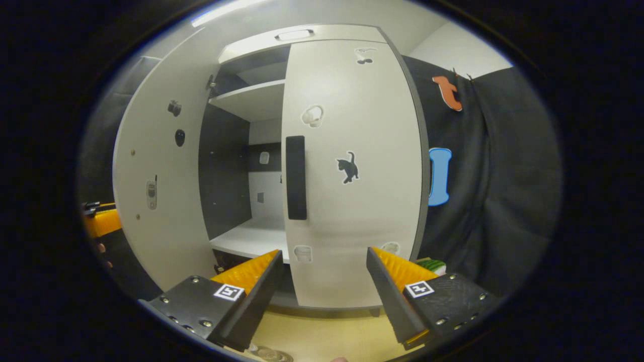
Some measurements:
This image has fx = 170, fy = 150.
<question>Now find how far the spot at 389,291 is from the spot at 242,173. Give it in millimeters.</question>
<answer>About 576 mm.</answer>
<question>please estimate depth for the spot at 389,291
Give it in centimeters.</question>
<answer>About 7.7 cm.</answer>
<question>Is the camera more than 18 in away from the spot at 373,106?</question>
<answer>No.</answer>
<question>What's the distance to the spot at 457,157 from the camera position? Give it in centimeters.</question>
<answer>About 57.2 cm.</answer>
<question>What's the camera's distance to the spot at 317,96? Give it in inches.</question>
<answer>About 10.0 in.</answer>
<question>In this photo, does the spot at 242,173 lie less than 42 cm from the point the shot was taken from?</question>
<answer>No.</answer>
